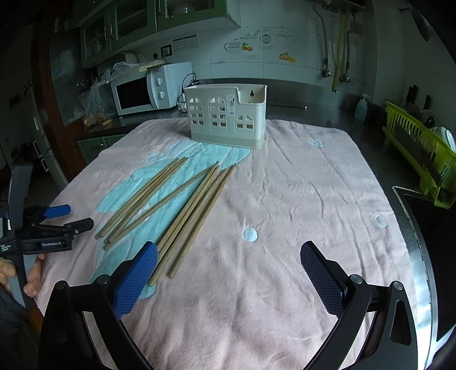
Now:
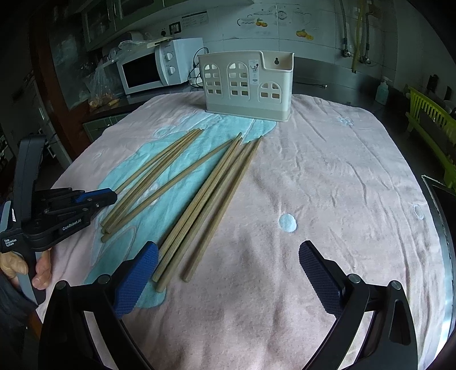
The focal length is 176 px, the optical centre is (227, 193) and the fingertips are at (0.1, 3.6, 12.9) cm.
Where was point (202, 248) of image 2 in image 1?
[183, 253]
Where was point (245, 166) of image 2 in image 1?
[219, 190]
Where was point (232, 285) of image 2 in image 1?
[205, 280]
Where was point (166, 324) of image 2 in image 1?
[155, 310]
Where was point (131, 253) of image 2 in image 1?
[129, 256]
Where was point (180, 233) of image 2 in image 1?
[167, 242]
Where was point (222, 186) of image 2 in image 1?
[200, 206]
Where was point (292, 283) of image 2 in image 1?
[251, 280]
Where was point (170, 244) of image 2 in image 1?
[160, 249]
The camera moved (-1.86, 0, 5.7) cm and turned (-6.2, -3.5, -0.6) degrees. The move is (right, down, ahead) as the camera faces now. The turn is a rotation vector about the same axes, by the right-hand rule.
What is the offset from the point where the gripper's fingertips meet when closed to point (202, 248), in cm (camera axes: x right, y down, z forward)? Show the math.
In image 1: (183, 253)
Lens distortion: too large to triangulate
Depth ≈ 15.6 cm
Right of the camera ≈ -2.3 cm
Down from the camera ≈ 5.1 cm
Offset = (right, down, depth) - fingertips = (-2.3, 5.1, 15.6) - (0.1, 3.6, 12.9) = (-2.4, 1.5, 2.7) cm
Is that point where the fingertips would close? no
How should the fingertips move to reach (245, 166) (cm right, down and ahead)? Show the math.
In image 1: (219, 190)
Lens distortion: small
With the camera's turn undone = (219, 190) rotated by (6.2, 3.5, 0.6) degrees = (230, 171)
Parallax in x = 230 - 245 = -15 px
Pixels from centre = 230 - 227 = 3 px
Depth = (focal length × move right - pixels from centre × move ahead) / parallax = (176 × (-1.86) - 3 × 5.7) / (-15) = (-327.36 - 17.1) / (-15) = -344.46 / (-15) = 23.0 cm
Right of the camera = (x - centre x) × depth / focal length = (245 - 227) × 23.0 / 176 = 2.4 cm
Down from the camera = (y - centre y) × depth / focal length = (166 - 193) × 23.0 / 176 = -3.5 cm
Offset = (right, down, depth) - fingertips = (2.4, -3.5, 23.0) - (0.1, 3.6, 12.9) = (2.3, -7.1, 10.1) cm
Is that point where the fingertips would close? no
